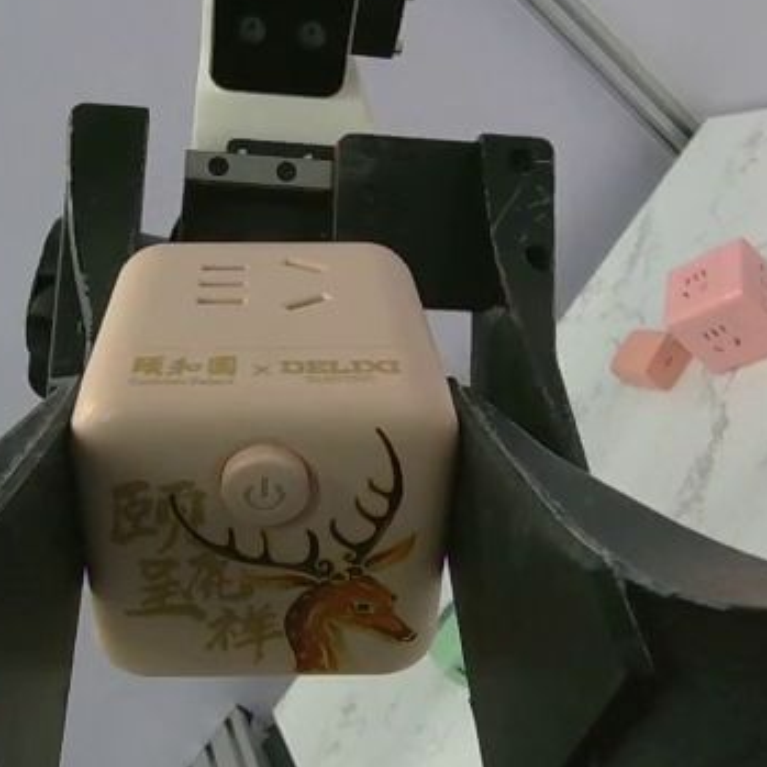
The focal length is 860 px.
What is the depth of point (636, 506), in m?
0.092
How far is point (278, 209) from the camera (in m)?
0.260
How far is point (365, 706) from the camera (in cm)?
67.2
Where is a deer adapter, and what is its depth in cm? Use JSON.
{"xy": [264, 423], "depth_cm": 11.6}
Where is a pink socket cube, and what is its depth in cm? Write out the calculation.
Location: (732, 308)
Edge pixels: (708, 254), (750, 360)
Apparent span = √((750 − 708)² + (360 − 254)²) = 114 px
Real span ≈ 7.7 cm
Depth = focal length × real span / apparent span = 860 × 7.7 / 114 = 58.1 cm
